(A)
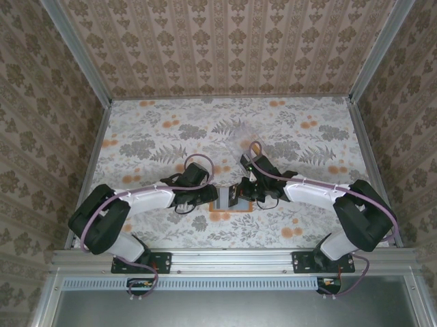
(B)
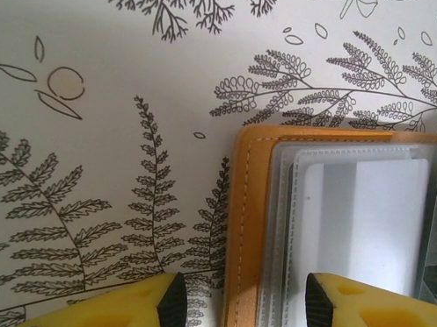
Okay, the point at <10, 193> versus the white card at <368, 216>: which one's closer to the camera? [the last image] point at <10, 193>
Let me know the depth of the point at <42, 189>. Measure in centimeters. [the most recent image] 8.0
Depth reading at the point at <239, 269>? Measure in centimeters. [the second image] 8.8
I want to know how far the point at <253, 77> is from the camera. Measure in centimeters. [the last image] 9.5
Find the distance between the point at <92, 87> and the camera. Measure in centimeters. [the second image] 8.0
